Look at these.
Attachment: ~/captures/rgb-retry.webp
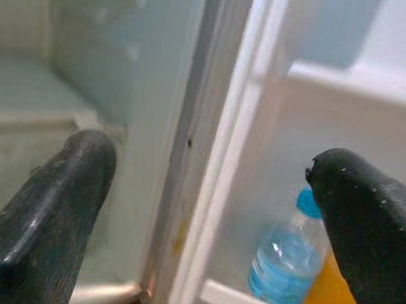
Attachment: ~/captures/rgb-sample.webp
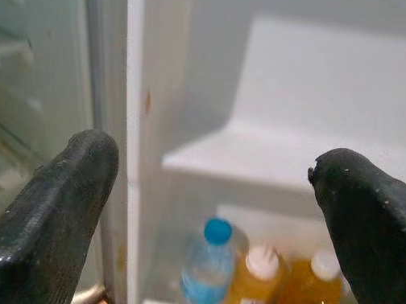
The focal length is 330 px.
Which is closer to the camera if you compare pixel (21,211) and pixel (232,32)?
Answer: pixel (21,211)
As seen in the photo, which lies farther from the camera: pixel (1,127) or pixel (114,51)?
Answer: pixel (1,127)
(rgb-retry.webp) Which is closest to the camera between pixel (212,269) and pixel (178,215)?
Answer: pixel (212,269)
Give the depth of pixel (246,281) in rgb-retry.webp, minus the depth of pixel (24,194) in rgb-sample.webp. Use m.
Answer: 0.267 metres
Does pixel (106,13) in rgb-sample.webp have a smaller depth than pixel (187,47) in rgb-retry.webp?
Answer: yes
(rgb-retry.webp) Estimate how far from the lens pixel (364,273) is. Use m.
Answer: 0.078 metres
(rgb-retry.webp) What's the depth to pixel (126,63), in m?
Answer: 0.409 metres
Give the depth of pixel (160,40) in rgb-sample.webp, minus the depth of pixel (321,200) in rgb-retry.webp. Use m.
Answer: 0.118 metres
